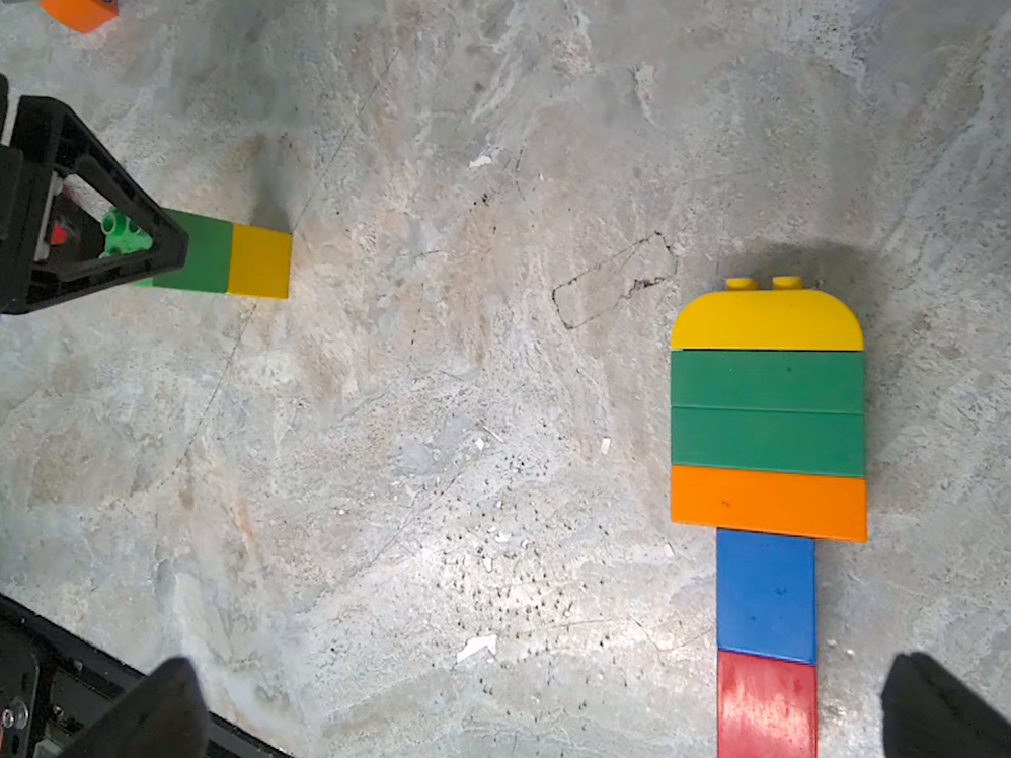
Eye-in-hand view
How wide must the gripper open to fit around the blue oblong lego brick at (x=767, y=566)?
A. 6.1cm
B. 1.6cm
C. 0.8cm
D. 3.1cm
D
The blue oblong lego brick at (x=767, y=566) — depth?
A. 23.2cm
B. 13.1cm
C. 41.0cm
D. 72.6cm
A
